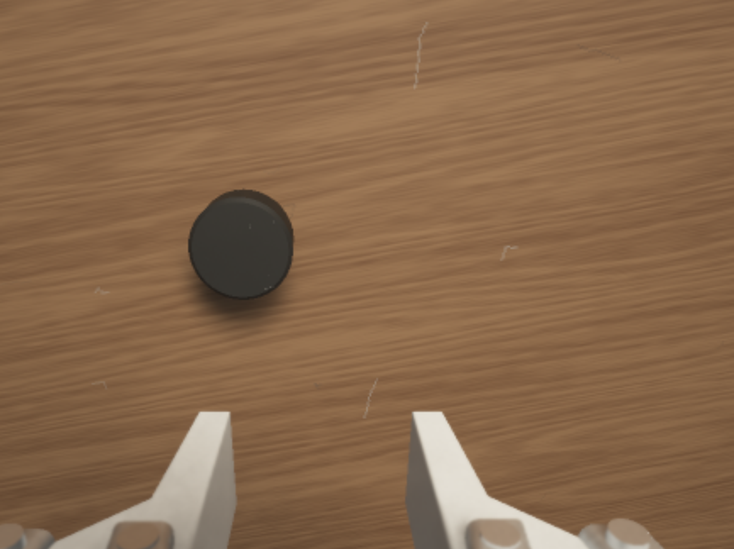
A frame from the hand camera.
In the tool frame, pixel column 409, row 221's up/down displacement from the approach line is 16 mm up.
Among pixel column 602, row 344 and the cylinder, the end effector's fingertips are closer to the cylinder.
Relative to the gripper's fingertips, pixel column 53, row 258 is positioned 99 mm left, 4 mm up and 125 mm forward.
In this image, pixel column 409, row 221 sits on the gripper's right.
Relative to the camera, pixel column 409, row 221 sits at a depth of 212 mm.
